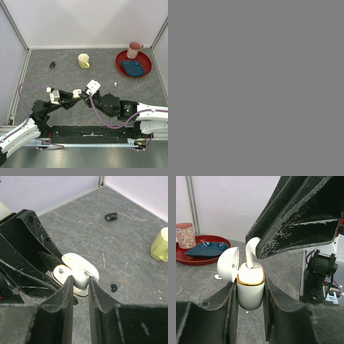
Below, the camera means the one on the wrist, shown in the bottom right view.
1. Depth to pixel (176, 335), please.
It's roughly 29 mm from the lens.
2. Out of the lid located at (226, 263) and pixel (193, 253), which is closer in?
Should be the lid located at (226, 263).
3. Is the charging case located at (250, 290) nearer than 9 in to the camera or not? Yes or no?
Yes
